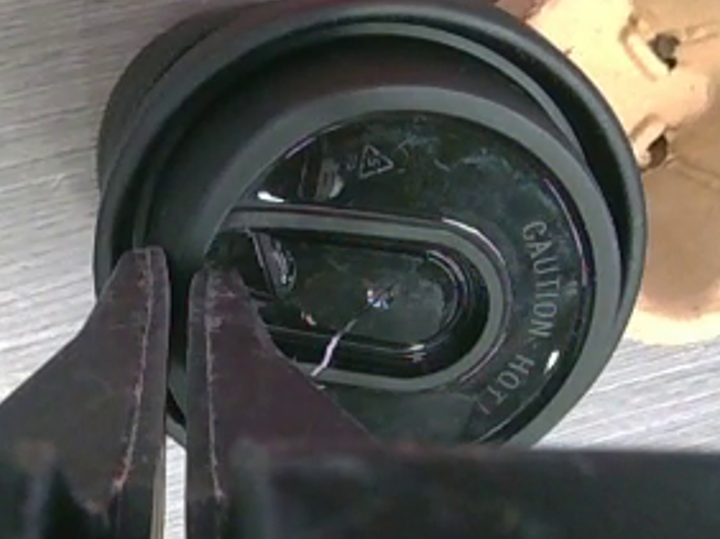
How far does the surface at (333, 305) lie from the point of view of this shot?
6.0in or so.
Along the viewing direction, how far away is the surface at (256, 70)?
Roughly 5.6in.
Say which is nearer to the lens: the surface at (103, 341) or the surface at (560, 514).
The surface at (560, 514) is closer.
What's the distance to the surface at (164, 287) from the camera position?
Somewhere near 5.1in.
